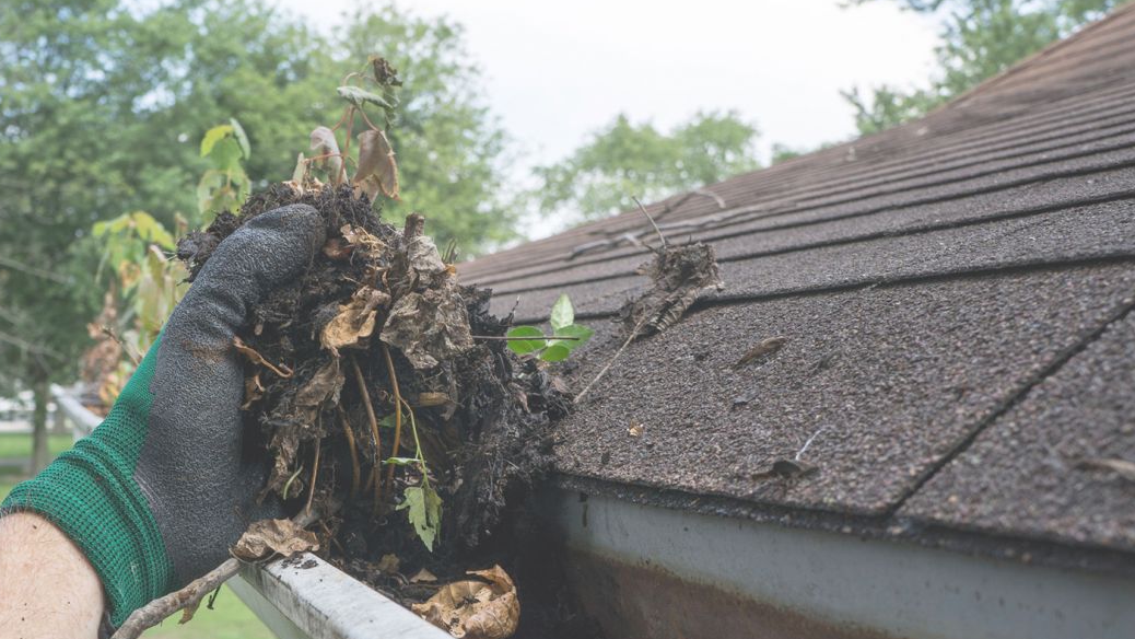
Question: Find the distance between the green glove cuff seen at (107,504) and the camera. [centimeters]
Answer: Roughly 41.9 centimeters.

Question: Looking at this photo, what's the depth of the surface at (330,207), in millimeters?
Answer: Roughly 445 millimeters.

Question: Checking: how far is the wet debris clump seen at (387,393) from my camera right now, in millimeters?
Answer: Roughly 425 millimeters.

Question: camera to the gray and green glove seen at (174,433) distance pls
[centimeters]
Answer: Roughly 42.5 centimeters.

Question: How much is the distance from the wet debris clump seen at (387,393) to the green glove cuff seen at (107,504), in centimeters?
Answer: Roughly 10.9 centimeters.

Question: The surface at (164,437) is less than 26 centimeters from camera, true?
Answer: No.

